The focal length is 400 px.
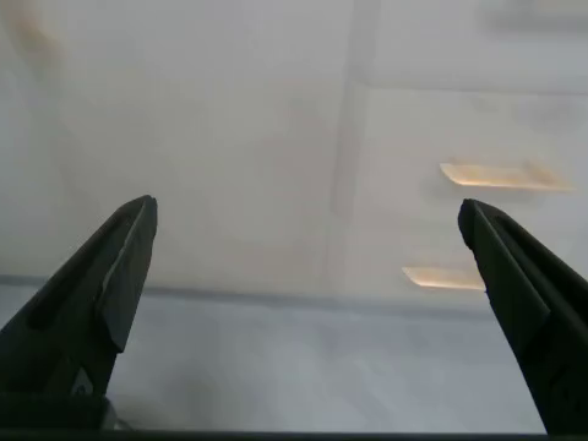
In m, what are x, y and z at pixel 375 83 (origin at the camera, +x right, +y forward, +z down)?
(0.098, 0.486, -0.166)

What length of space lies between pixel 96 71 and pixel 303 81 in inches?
9.91

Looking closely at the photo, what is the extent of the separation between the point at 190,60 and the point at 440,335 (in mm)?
674

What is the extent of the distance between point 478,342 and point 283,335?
384 millimetres

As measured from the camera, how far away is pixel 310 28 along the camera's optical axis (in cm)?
43.7

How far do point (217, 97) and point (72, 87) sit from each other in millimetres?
181

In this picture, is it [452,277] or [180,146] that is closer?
[180,146]

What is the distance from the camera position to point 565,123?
20.83 inches

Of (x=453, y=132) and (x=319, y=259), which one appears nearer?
(x=453, y=132)

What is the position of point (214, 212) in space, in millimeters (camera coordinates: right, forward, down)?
(-134, 672, -14)

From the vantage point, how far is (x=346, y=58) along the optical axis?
463 millimetres

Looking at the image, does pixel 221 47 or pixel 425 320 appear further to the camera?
pixel 425 320

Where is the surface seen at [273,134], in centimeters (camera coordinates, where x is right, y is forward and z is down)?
(-2.8, 54.9, -11.9)

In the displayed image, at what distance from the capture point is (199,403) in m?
0.69

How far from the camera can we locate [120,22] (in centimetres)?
42.9

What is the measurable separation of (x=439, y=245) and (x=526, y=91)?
318 millimetres

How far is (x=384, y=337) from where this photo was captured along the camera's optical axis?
79.0 centimetres

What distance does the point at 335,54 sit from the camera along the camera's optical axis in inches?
18.07

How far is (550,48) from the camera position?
1.482 ft

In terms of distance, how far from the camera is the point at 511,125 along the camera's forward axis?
20.90 inches

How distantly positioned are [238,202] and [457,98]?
0.35 m
